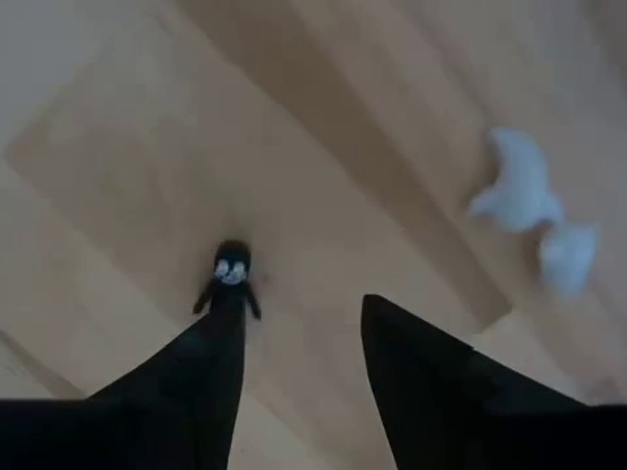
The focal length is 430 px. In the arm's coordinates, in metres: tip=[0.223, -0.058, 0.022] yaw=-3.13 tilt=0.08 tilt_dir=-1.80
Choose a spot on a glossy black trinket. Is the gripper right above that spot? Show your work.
Glossy black trinket: pixel (230, 272)
Spot straight below the gripper: (296, 268)
Gap right in the picture ≈ -0.021 m
Gap up in the picture ≈ 0.001 m
Picture right, in the arm's axes = (cos(yaw), sin(yaw)) = (cos(-3.13), sin(-3.13)) = (-1.000, -0.012)
Picture up, in the arm's axes = (-sin(yaw), cos(yaw)) = (0.012, -1.000)
Move = gap right × picture right + gap up × picture up = -0.021 × (-1.000, -0.012) + 0.001 × (0.012, -1.000) = (0.021, -0.001) m
Goal = tip + move = (0.223, -0.058) + (0.021, -0.001) = (0.244, -0.059) m
Distance to move = √(0.021² + (-0.001)²) = 0.021 m
Lined up (within 0.02 m)? 0.021 ≥ 0.02, so no
